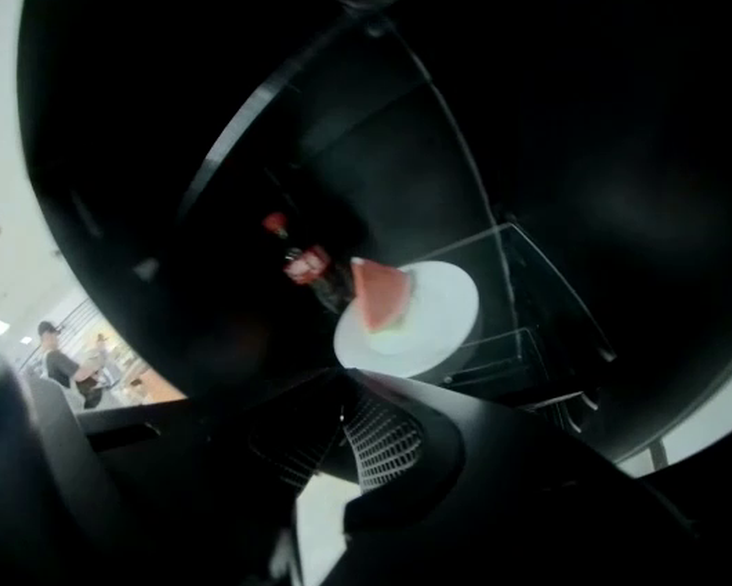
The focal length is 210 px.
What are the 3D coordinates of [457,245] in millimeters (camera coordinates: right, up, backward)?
(139, 69, -298)

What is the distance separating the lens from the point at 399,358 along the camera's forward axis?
6.95 inches

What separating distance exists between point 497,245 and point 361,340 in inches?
9.88

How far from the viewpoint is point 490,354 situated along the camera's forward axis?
480 millimetres

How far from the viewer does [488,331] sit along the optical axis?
424 millimetres

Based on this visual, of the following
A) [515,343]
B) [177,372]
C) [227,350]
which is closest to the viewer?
[177,372]

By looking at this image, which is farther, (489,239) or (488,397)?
(488,397)

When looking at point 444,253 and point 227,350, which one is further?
point 444,253

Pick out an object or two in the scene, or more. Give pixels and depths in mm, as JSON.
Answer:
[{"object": "red watermelon wedge", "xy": [381, 292], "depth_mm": 205}, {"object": "white plate", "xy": [413, 318], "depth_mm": 203}, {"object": "red cap", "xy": [275, 223], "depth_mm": 233}]

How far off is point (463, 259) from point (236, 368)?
1.106ft

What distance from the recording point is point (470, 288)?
186mm

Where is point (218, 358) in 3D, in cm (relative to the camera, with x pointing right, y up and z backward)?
(-14.5, -7.0, -17.8)

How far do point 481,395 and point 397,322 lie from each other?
42.6cm

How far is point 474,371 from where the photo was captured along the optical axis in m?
0.52

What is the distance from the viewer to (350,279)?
0.982 feet

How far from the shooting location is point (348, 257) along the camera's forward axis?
0.997 feet

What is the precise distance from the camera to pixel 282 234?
24.1 cm

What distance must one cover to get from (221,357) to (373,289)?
16.8 cm
